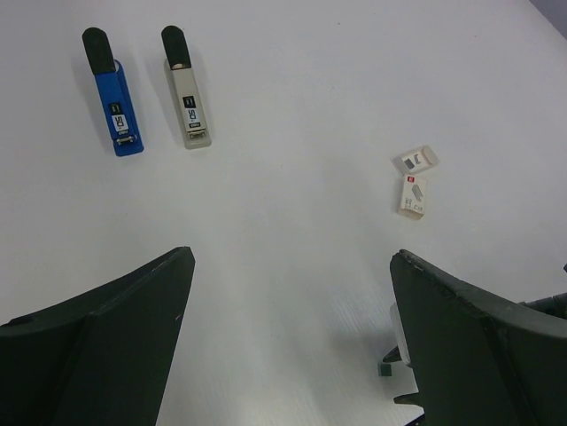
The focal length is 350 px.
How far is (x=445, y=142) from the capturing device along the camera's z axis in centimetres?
49.7

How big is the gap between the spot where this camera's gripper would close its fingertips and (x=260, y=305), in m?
0.23

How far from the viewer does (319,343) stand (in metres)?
0.36

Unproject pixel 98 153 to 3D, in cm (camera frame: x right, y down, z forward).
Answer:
(-22.3, -7.1, 40.5)

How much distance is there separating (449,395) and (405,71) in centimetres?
54.8

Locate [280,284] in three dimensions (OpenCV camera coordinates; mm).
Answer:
(-8, 77, 376)

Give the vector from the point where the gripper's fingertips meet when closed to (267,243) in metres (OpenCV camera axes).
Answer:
(-0.025, 0.015, 0.243)

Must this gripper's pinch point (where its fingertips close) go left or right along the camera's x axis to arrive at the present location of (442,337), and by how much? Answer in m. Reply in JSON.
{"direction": "right", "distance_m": 0.043}

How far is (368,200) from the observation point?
43.7cm

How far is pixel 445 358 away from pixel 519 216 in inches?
18.02

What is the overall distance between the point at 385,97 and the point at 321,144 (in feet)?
0.47

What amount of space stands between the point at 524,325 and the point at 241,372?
309 millimetres

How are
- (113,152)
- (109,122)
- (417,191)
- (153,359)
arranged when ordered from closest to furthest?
(153,359) → (109,122) → (113,152) → (417,191)

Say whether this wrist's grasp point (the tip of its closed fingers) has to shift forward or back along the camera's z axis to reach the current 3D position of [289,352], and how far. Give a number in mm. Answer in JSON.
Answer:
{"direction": "forward", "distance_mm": 200}

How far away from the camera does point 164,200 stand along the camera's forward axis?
394 mm

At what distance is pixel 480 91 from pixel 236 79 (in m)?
0.39

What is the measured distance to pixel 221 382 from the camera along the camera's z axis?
1.077 ft

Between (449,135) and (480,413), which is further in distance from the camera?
(449,135)

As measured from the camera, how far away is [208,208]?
1.307 ft

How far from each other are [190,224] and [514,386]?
1.168ft

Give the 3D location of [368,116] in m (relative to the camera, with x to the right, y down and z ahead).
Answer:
(0.116, -0.138, 0.494)

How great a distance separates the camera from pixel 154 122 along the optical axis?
1.425ft

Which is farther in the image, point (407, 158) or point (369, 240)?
point (407, 158)

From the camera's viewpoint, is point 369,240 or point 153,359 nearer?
point 153,359

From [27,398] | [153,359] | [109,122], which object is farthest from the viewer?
[109,122]

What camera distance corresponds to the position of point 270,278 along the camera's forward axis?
0.38m

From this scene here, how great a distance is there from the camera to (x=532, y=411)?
0.07 m
